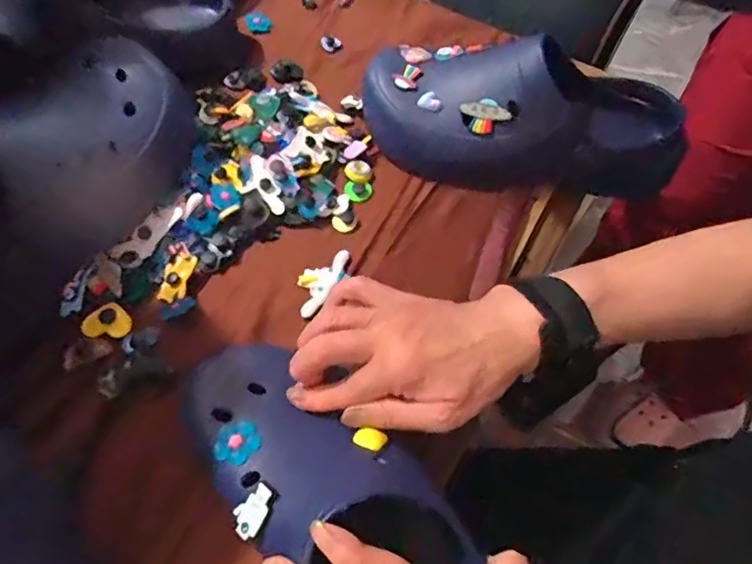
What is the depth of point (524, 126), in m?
0.443
